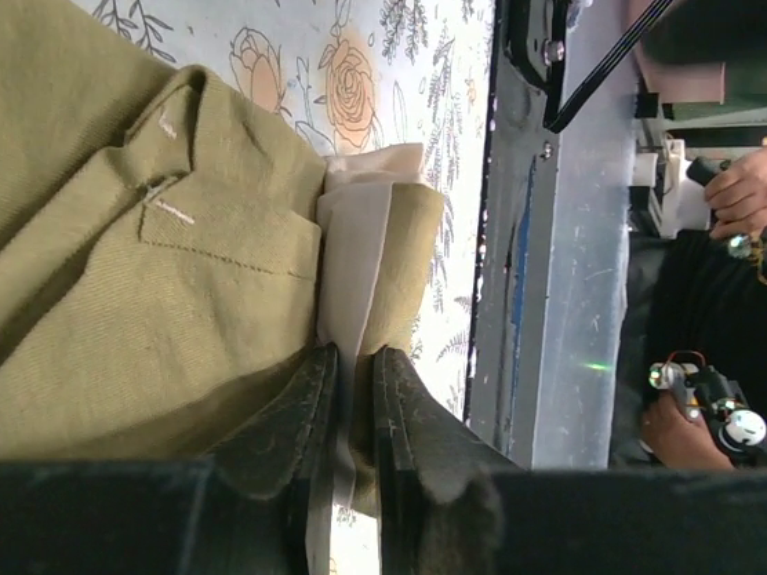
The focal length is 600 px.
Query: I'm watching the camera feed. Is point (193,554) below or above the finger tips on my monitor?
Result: Below
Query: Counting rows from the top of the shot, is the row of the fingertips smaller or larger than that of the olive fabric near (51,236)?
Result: Larger
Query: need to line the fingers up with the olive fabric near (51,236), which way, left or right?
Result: Left
